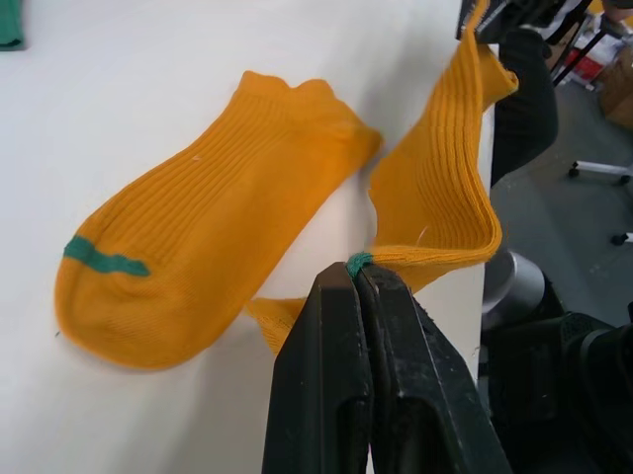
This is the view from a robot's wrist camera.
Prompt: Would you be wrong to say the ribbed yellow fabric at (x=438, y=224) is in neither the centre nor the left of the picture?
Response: no

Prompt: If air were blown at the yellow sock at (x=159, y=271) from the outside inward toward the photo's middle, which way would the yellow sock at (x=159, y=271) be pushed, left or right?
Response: right

